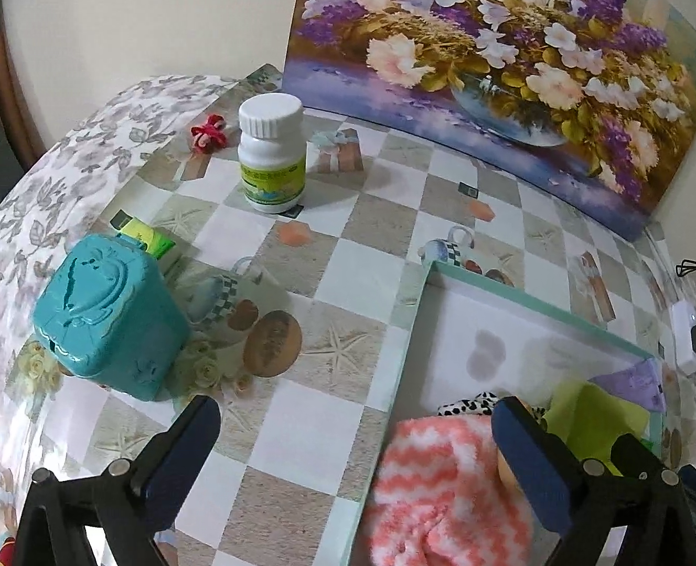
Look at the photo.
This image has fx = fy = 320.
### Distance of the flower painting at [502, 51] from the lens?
28.5 centimetres

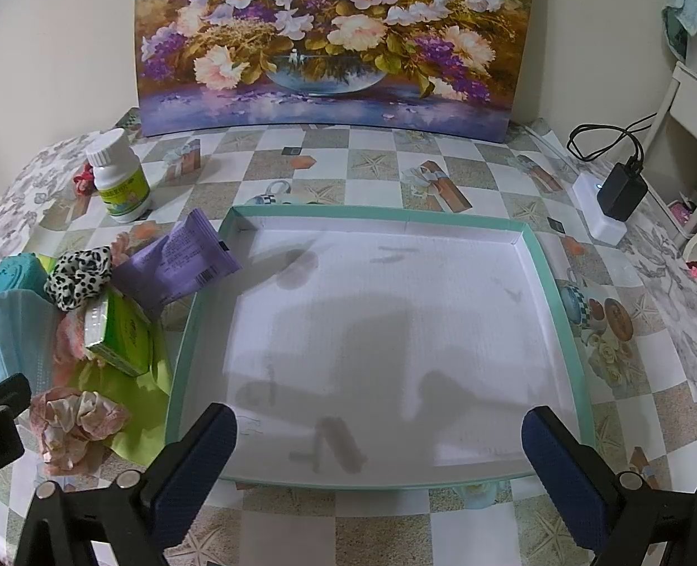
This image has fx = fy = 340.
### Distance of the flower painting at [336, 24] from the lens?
37.4 centimetres

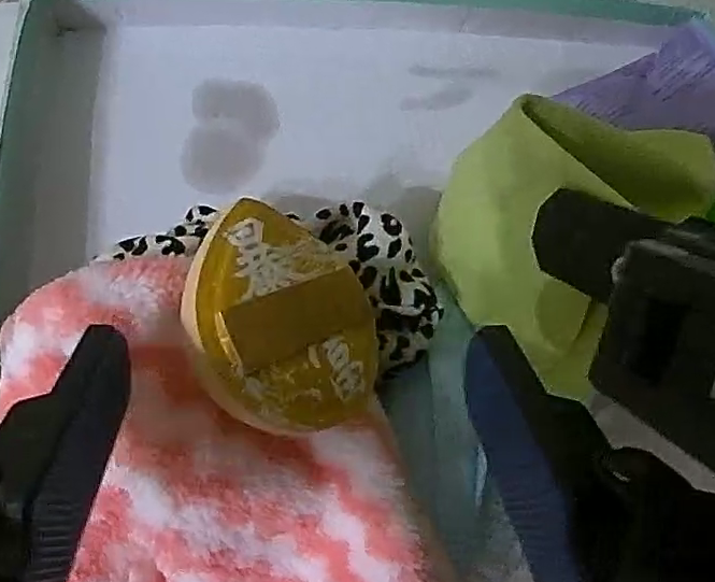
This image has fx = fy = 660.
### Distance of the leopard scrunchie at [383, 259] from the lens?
17.3 centimetres

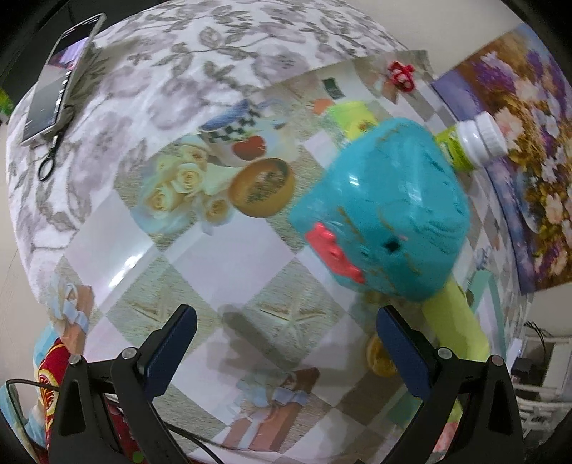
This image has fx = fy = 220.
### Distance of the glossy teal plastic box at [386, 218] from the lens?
7.5 centimetres

